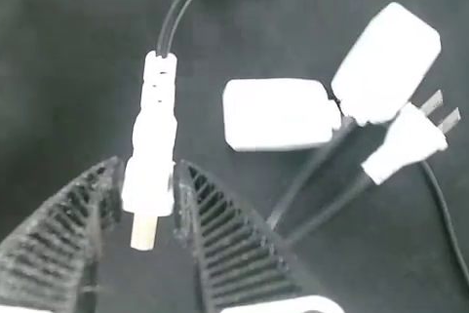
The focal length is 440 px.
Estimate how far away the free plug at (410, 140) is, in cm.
22.4
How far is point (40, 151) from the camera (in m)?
0.233
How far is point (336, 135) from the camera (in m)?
0.218
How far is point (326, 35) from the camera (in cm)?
22.9
